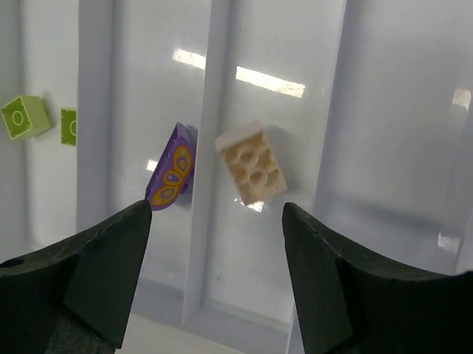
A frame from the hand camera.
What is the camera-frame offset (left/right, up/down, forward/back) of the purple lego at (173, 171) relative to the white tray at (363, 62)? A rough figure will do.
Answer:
left: 12 cm, then down: 7 cm, then forward: 2 cm
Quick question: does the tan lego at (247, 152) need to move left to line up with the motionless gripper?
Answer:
yep
